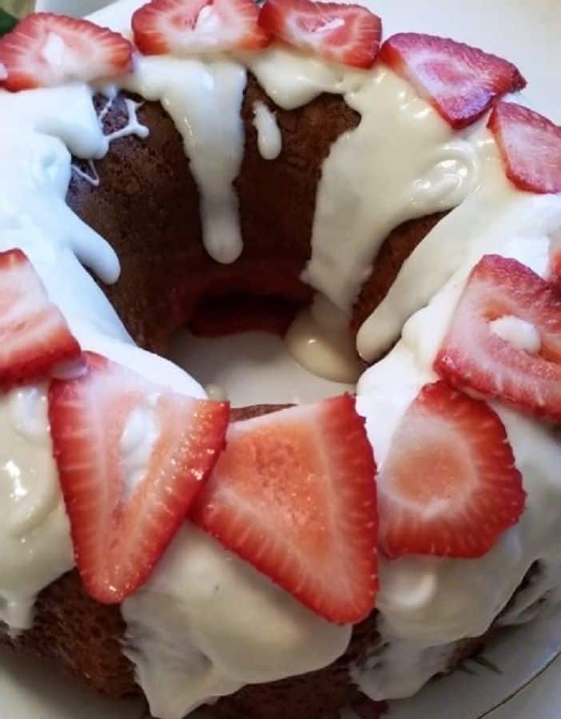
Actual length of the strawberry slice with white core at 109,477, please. Approximately 40 mm.
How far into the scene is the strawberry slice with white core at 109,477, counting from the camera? Roughly 318 mm.
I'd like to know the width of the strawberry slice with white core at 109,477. I'd put it at 27 mm.
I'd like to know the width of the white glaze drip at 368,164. I'd put it at 34 mm.
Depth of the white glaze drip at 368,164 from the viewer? The camera is 397 mm from the white glaze drip at 368,164.
